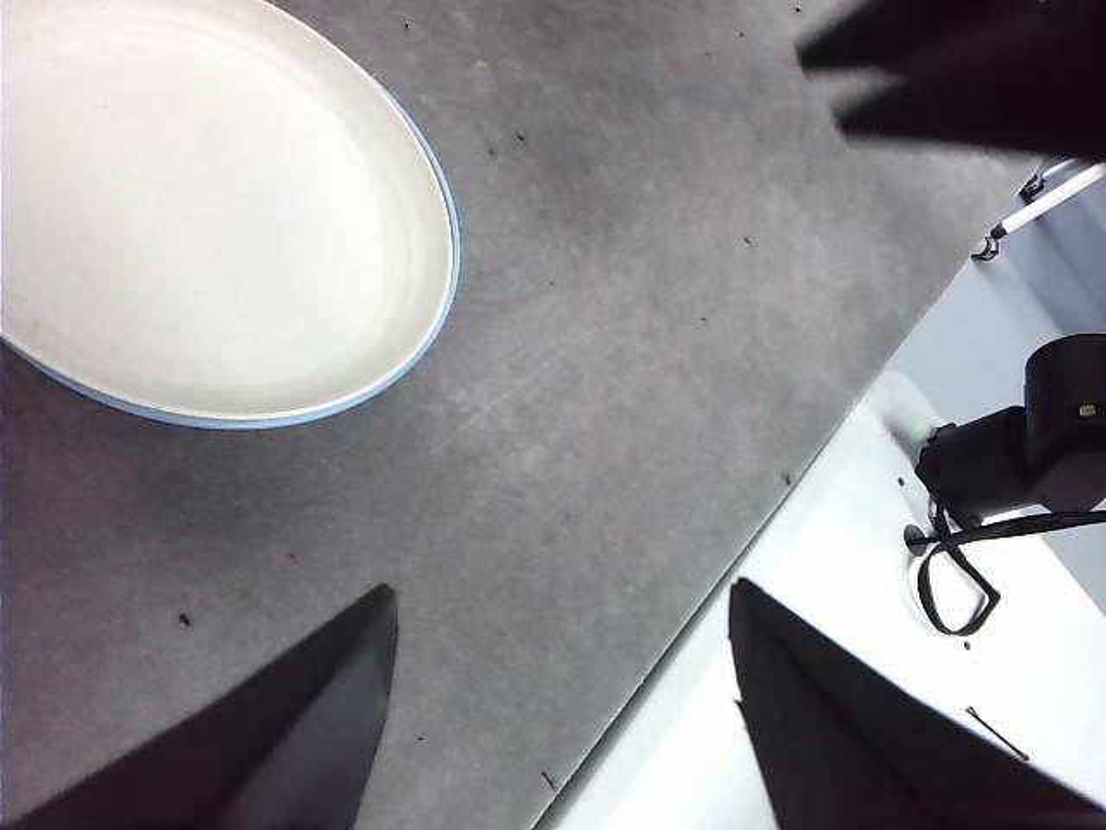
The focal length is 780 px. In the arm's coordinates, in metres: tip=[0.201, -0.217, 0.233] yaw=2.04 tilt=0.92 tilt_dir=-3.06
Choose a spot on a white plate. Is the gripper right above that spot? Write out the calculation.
White plate: pixel (232, 246)
Going straight down, the gripper lands at: (318, 726)
Error right in the image ≈ -0.063 m
Error up in the image ≈ 0.179 m
Image right, in the arm's axes = (cos(yaw), sin(yaw)) = (cos(2.04), sin(2.04)) = (-0.452, 0.892)
Image up, in the arm's axes = (-sin(yaw), cos(yaw)) = (-0.892, -0.452)
Move = error right × image right + error up × image up = -0.063 × (-0.452, 0.892) + 0.179 × (-0.892, -0.452) = (-0.131, -0.137) m
Goal = tip + move = (0.201, -0.217) + (-0.131, -0.137) = (0.070, -0.354) m
Length of the move = √((-0.131)² + (-0.137)²) = 0.190 m
Lined up (within 0.02 m)? 0.190 ≥ 0.02, so no
